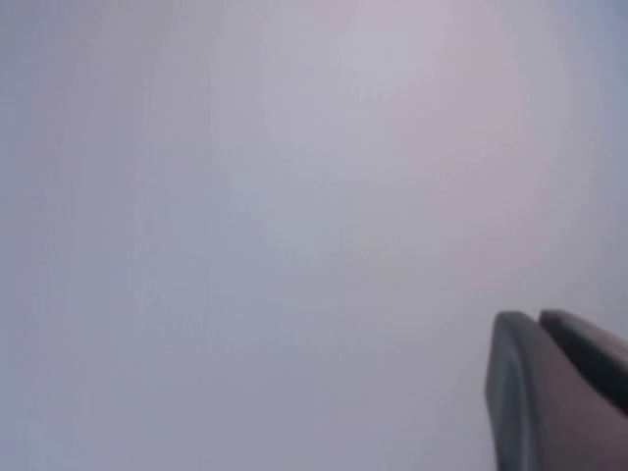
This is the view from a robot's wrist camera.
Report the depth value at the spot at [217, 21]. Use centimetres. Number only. 62
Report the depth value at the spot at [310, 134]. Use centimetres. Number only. 62
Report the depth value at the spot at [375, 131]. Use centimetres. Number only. 61
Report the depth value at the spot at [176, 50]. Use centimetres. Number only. 62
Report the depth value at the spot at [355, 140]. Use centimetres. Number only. 61
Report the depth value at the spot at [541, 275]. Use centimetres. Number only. 61
